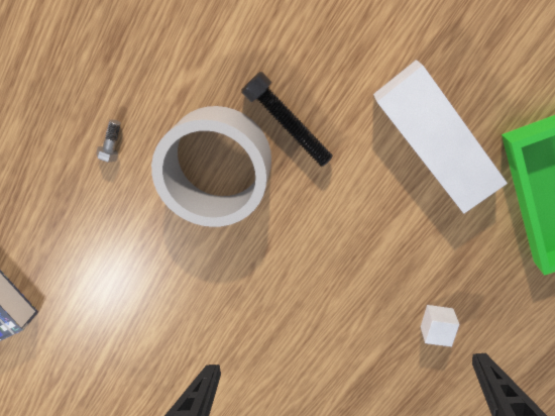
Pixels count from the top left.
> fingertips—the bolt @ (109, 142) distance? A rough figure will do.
~36 cm
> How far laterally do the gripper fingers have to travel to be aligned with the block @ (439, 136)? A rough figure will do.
right 9 cm
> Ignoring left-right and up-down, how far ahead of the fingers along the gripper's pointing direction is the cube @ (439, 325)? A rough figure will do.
~29 cm
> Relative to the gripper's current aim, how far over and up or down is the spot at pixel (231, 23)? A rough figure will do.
left 9 cm, up 9 cm
